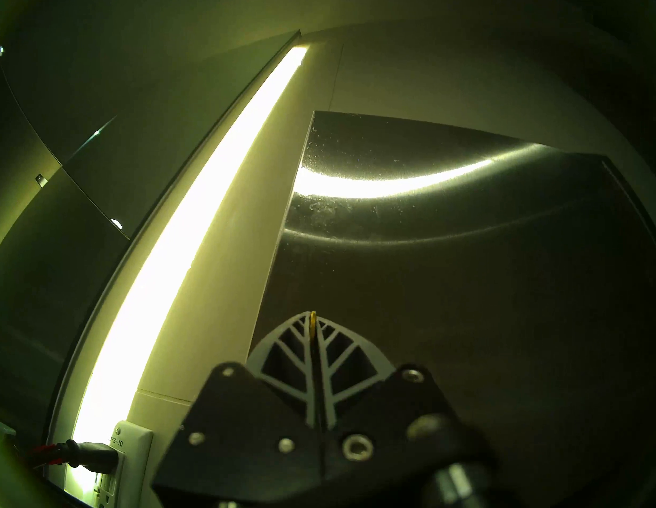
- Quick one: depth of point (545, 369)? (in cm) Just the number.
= 15.4
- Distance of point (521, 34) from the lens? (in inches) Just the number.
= 27.5
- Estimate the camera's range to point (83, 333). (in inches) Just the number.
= 7.5
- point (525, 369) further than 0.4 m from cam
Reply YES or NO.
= NO
